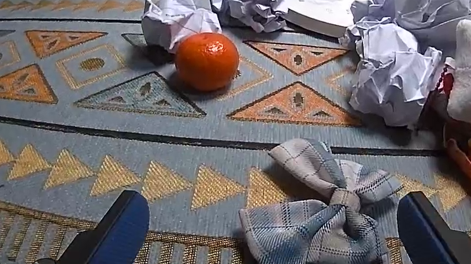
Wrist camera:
required jaw opening for the small orange fruit ... 0.040 metres
farthest of the patterned blue cloth near <289, 237> and the small orange fruit ... the small orange fruit
